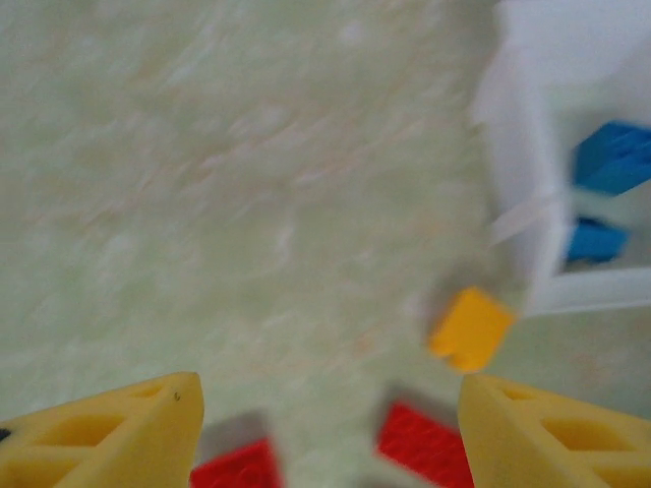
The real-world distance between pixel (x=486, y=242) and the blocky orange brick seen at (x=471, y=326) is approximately seventy-one millimetres.
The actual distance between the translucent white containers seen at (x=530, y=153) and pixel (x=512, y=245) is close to seventy-three millimetres.
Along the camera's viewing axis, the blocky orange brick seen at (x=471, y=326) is two hundred thirty-one millimetres out.
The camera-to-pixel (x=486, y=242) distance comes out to two hundred seventy-five millimetres.
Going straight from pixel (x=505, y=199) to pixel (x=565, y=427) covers two hundred twenty-five millimetres.
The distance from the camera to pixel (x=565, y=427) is sixty-nine millimetres.
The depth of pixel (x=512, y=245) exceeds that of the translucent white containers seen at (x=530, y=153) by fifty-one millimetres.
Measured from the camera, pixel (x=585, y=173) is two hundred sixty-six millimetres away.
